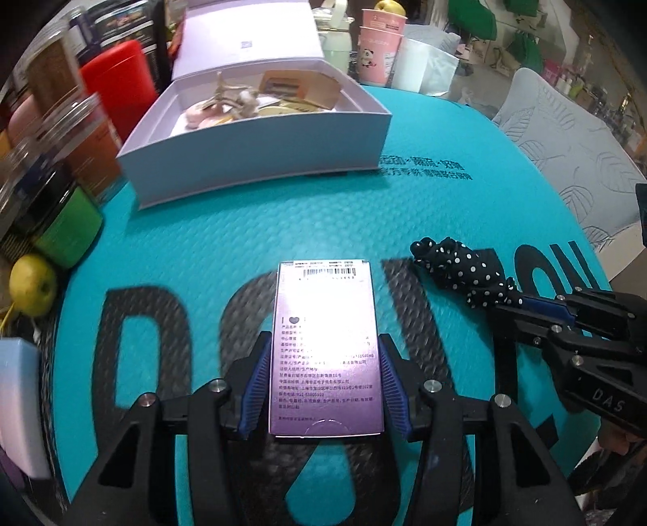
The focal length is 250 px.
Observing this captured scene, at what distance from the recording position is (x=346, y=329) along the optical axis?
11.4 centimetres

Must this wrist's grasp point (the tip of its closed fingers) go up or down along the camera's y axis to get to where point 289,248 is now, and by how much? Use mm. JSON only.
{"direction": "up", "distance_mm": 51}

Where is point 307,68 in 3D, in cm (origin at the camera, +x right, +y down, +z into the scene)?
(-2.1, -30.0, 27.2)

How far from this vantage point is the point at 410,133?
10.34 inches

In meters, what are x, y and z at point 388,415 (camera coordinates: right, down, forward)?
(0.033, 0.071, 0.107)

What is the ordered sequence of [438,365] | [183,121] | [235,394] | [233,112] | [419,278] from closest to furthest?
[235,394], [438,365], [419,278], [233,112], [183,121]

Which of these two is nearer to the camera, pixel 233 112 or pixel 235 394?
pixel 235 394

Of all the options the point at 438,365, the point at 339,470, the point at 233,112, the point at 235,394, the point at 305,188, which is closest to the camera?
the point at 235,394

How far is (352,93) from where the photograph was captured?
8.54 inches

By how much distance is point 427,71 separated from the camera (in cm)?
34.3

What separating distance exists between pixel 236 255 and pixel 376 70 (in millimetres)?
465

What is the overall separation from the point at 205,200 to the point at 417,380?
18.9 centimetres

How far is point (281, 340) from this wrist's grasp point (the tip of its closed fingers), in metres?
0.027

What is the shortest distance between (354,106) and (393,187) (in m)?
0.109

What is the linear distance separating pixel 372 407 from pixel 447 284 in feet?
0.302

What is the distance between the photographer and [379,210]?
183mm

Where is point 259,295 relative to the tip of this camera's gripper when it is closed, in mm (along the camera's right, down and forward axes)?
(-36, -22, 10)

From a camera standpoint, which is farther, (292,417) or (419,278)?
(419,278)

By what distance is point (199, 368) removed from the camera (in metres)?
0.115

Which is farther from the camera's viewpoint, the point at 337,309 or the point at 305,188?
the point at 305,188

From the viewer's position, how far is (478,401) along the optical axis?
6.7cm

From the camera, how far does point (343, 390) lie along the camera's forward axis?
100 mm

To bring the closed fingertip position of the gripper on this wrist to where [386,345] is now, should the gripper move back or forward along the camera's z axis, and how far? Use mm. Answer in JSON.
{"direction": "back", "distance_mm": 24}

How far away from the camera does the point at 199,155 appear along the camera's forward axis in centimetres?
15.3

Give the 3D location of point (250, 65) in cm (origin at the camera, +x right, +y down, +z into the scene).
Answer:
(-10.2, -29.3, 24.6)

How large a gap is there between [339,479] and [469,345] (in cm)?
10.9

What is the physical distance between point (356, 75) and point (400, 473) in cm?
62.3
